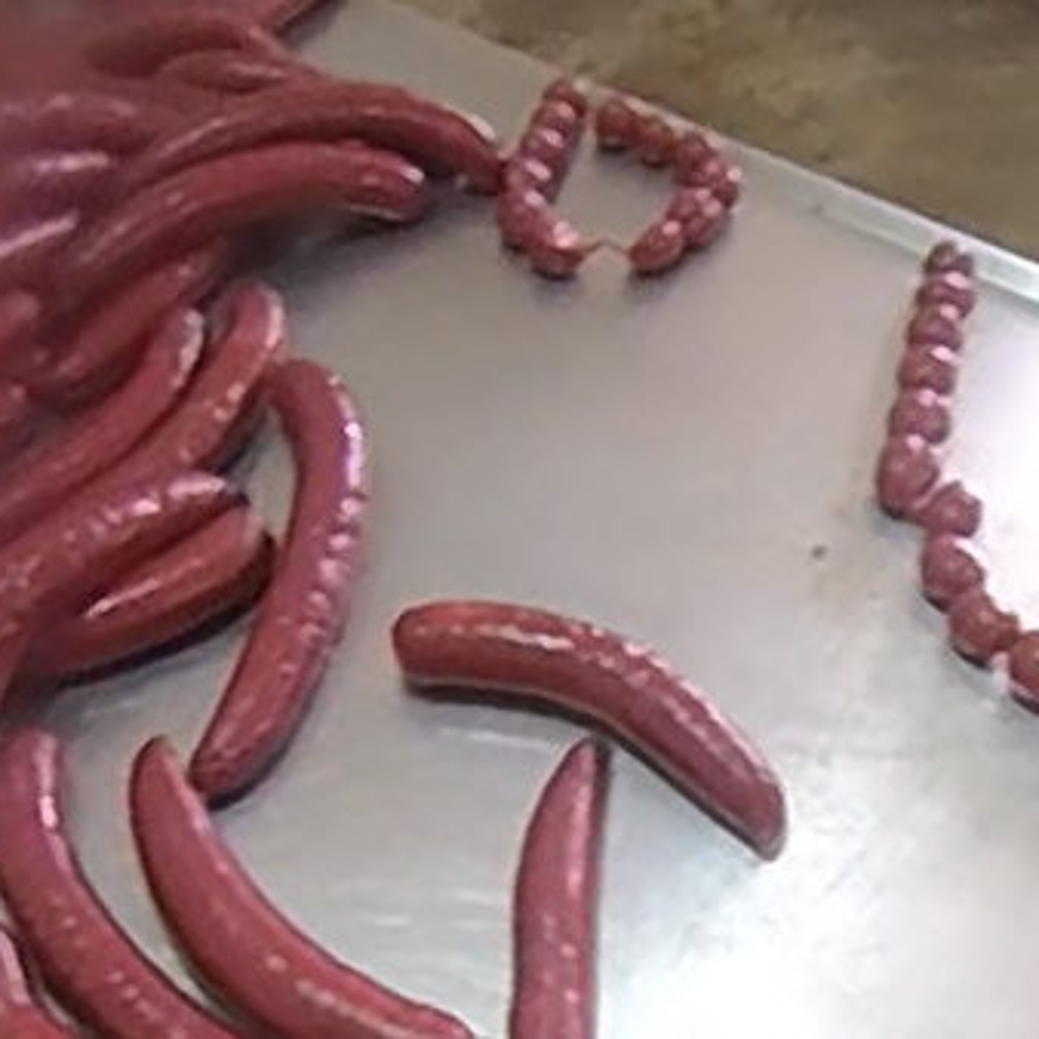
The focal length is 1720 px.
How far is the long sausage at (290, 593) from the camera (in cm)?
92.5
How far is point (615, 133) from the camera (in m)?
1.15
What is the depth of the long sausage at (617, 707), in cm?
85.9
